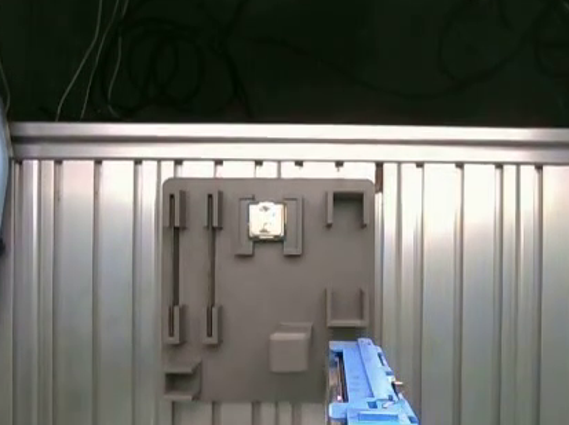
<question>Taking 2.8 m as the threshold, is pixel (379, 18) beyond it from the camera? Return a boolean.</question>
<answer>False</answer>
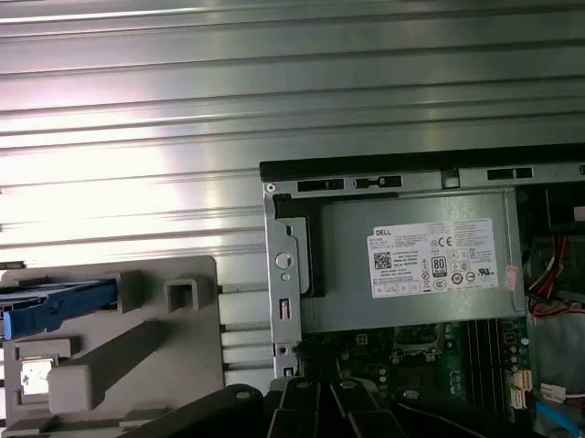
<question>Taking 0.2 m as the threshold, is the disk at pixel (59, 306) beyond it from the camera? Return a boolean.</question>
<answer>True</answer>
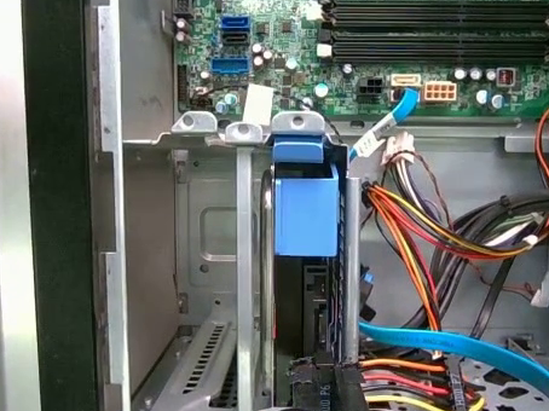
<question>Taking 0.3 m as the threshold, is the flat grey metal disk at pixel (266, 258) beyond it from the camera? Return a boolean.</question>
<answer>False</answer>
